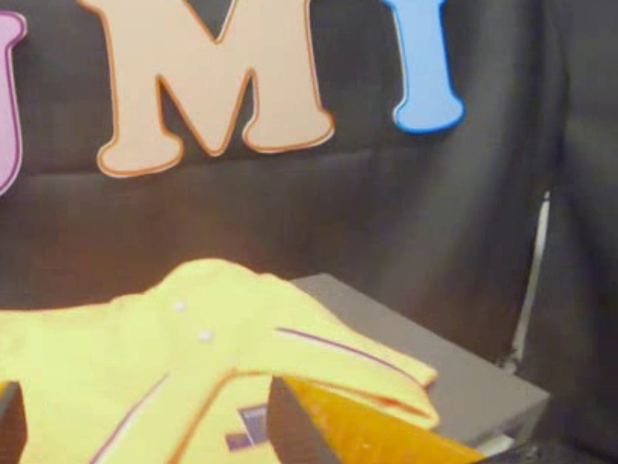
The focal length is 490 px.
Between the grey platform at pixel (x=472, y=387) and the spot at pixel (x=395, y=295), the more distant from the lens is the spot at pixel (x=395, y=295).
